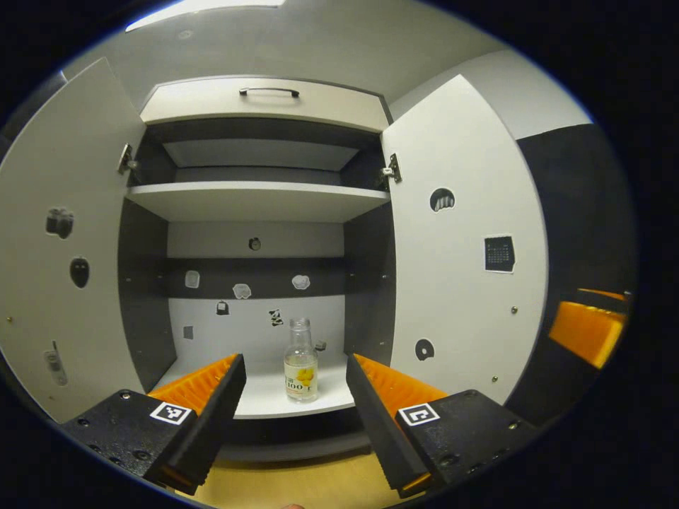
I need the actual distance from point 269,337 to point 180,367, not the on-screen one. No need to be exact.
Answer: It comes to 26 cm.
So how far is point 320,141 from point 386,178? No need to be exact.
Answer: My estimate is 16 cm.
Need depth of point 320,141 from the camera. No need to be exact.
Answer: Around 42 cm.
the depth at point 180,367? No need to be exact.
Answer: It's roughly 40 cm from the lens.
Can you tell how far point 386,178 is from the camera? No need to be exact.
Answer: It's 41 cm away.
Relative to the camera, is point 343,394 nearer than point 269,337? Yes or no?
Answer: Yes
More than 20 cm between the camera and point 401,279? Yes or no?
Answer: Yes
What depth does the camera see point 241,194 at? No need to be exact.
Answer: Point 241,194 sits about 34 cm away.
